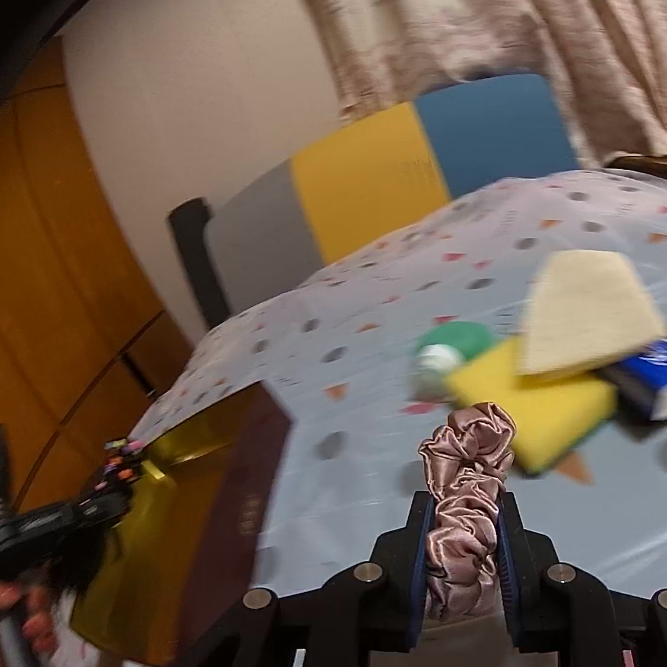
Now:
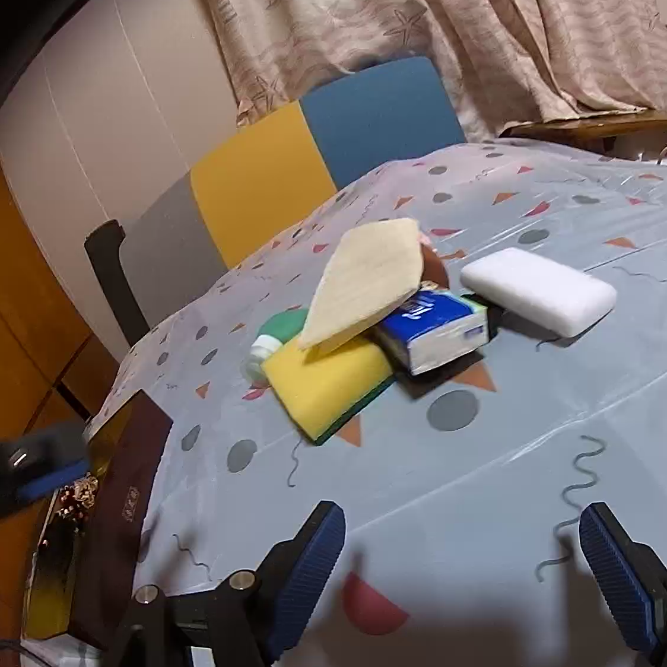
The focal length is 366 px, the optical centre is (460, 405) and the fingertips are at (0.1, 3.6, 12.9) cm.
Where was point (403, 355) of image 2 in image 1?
[644, 399]
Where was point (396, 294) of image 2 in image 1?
[640, 337]
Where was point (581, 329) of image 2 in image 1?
out of view
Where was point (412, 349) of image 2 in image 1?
[661, 395]
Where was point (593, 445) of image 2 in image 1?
out of view
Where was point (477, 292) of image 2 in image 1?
out of view
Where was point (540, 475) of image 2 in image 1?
out of view
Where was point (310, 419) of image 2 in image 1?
[540, 450]
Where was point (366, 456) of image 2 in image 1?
[599, 494]
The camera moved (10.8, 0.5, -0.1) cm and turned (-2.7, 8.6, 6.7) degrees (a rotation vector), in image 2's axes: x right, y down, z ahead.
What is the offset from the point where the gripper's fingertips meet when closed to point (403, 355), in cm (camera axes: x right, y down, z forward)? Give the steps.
Match in image 1: (644, 399)
Lens distortion: too large to triangulate
Depth ~ 20.4 cm
Right of the camera = (x - centre x) * depth / focal length = (403 - 460) * 20.4 / 366 = -3.2 cm
Down from the camera = (y - centre y) * depth / focal length = (355 - 405) * 20.4 / 366 = -2.8 cm
Offset = (right, down, depth) - fingertips = (-3.2, -2.8, 20.4) - (0.1, 3.6, 12.9) = (-3.3, -6.4, 7.5) cm
Between the fingers? no
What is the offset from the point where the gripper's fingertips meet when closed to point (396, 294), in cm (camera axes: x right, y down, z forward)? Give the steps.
Match in image 1: (640, 337)
Lens distortion: too large to triangulate
Depth ~ 20.5 cm
Right of the camera ~ -3.7 cm
Down from the camera ~ -6.6 cm
Offset = (right, down, depth) - fingertips = (-3.7, -6.6, 20.5) - (0.1, 3.6, 12.9) = (-3.8, -10.2, 7.6) cm
Between the fingers? no
